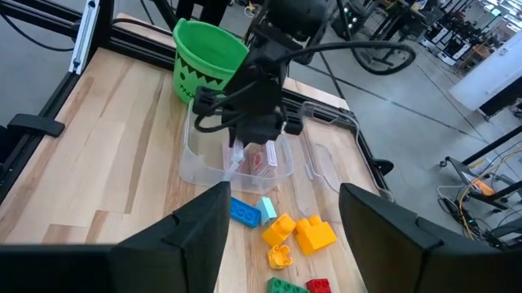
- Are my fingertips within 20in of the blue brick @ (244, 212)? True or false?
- true
